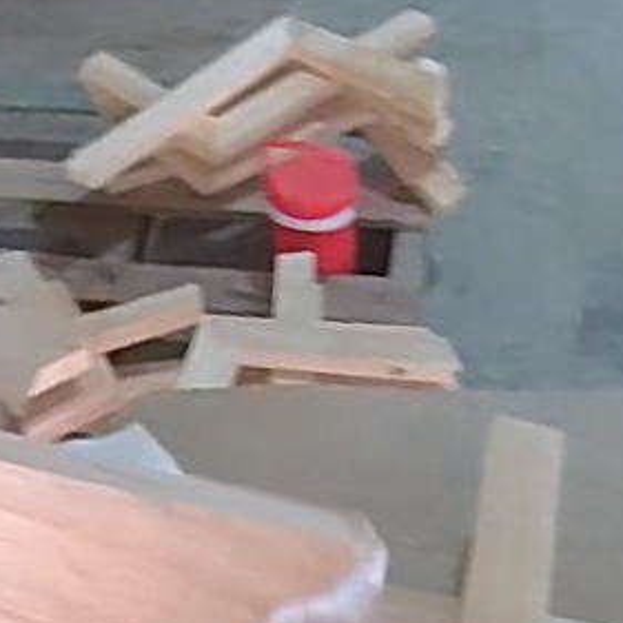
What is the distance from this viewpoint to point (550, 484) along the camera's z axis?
80.1cm

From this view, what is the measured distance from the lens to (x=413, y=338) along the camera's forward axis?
59.01 inches

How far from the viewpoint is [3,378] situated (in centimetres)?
77.1

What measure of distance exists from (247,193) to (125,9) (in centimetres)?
67.9

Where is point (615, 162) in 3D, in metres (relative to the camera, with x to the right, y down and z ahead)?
(0.451, -0.220, 1.915)

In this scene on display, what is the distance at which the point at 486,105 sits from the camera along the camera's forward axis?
208.0cm

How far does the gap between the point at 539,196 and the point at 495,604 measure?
1263 mm

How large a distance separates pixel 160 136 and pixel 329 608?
1529 millimetres

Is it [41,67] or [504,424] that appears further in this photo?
[41,67]

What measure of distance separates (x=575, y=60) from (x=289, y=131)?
66.2 cm

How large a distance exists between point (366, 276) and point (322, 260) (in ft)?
0.220

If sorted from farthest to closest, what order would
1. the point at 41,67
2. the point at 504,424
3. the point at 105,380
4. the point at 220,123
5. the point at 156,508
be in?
the point at 41,67 → the point at 220,123 → the point at 105,380 → the point at 504,424 → the point at 156,508

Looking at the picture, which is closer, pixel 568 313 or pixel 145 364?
pixel 145 364

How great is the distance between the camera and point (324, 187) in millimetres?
1679

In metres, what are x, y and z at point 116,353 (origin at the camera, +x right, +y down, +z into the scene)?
(-0.236, 0.051, 1.549)

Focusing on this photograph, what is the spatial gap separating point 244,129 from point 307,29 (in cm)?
17.7

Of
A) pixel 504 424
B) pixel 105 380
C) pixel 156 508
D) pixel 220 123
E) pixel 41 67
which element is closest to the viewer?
pixel 156 508

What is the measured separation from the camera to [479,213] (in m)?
1.931

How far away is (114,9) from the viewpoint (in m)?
2.352

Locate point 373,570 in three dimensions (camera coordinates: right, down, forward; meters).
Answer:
(0.014, 0.060, 0.294)

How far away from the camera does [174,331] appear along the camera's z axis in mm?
1532

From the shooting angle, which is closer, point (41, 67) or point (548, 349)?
point (548, 349)

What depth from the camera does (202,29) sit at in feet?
7.727
